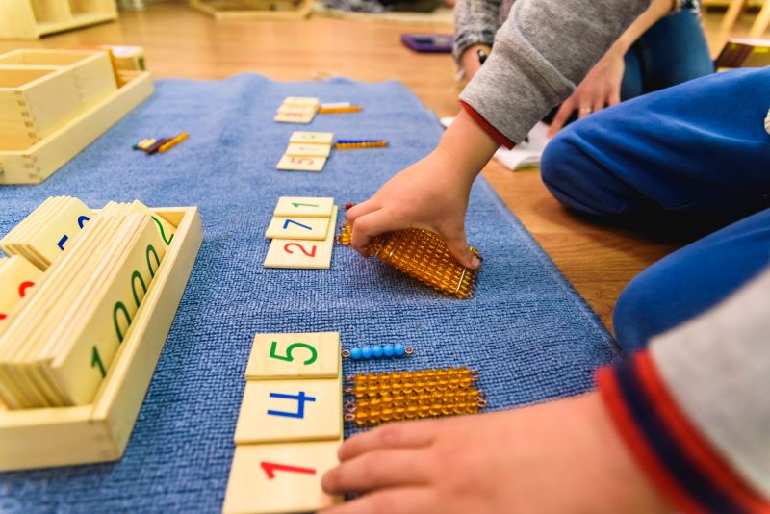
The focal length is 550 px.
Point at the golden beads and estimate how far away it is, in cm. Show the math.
Position in the image: (413, 395)
Endpoints: (346, 402), (482, 391)
Apparent span = sqrt((482 - 346)^2 + (402 - 391)^2) = 136 px
True span ≈ 8.0 cm
Depth = focal length * true span / apparent span = 550 * 8.0 / 136 = 32.4 cm
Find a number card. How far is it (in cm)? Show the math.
Position in the image: (290, 411)
Endpoints: (238, 418), (341, 405)
Apparent span = sqrt((341 - 238)^2 + (418 - 405)^2) = 104 px
True span ≈ 5.7 cm
Depth = focal length * true span / apparent span = 550 * 5.7 / 104 = 30.1 cm
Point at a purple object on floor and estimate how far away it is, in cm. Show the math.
Position in the image: (428, 42)
Endpoints: (401, 40), (452, 42)
Apparent span = sqrt((452 - 401)^2 + (42 - 40)^2) = 51 px
True span ≈ 12.2 cm
Depth = focal length * true span / apparent span = 550 * 12.2 / 51 = 131.6 cm
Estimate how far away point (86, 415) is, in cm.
26.5
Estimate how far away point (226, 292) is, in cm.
39.7
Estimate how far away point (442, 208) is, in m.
0.379
